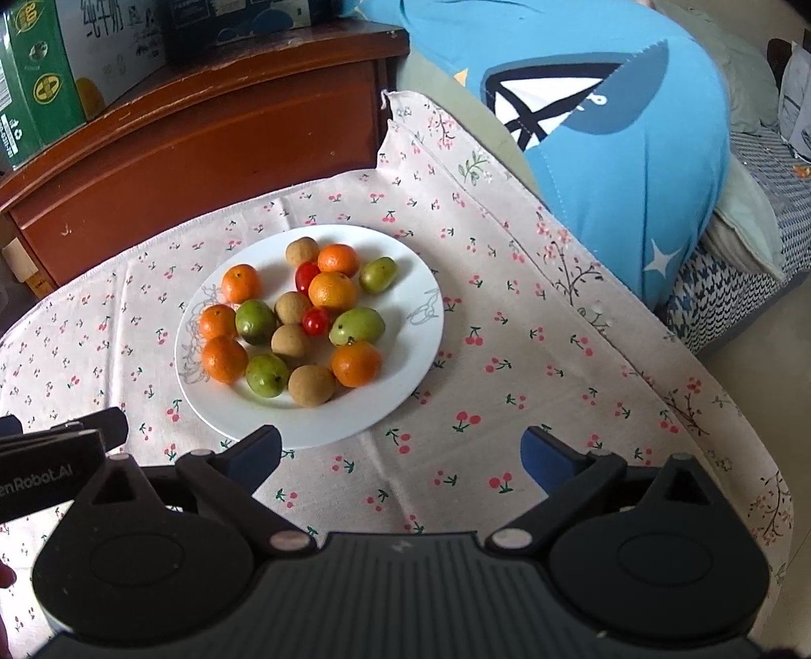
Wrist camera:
If the camera pans right, does the blue shark cushion @ (612, 104) leave the frame later or earlier than whatever is at the centre right now?
A) earlier
B) later
B
Held at the same distance in front of a wrist camera, which would block less of the view, the white plate @ (409, 307) or the brown kiwi-like fruit @ (310, 385)?
A) the brown kiwi-like fruit
B) the white plate
A
